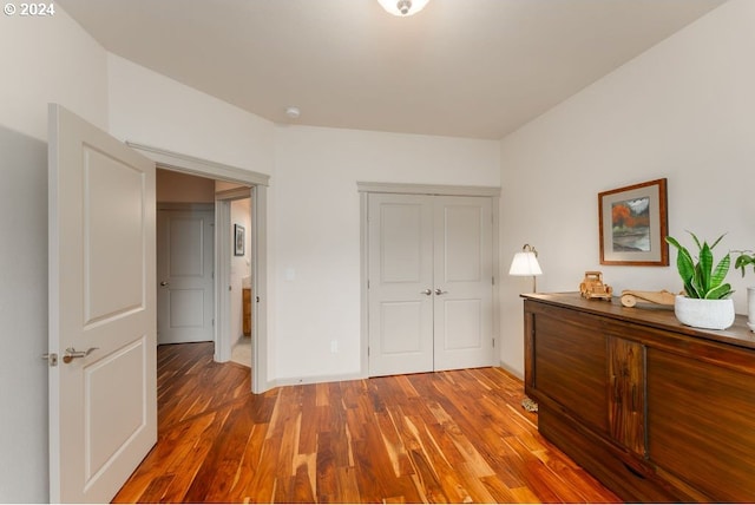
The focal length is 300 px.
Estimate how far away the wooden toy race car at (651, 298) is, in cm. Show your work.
Edges: (620, 298), (675, 298)
Physical span ≈ 30.5 cm
Span in the image = 675 - 620 = 55 px
Distance = focal length * physical span / span in the image = 300 * 30.5 / 55 = 166.4 cm
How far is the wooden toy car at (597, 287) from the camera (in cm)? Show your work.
Edges: (579, 288), (612, 288)
Physical span ≈ 22.8 cm
Span in the image = 612 - 579 = 33 px
Distance = focal length * physical span / span in the image = 300 * 22.8 / 33 = 207.3 cm
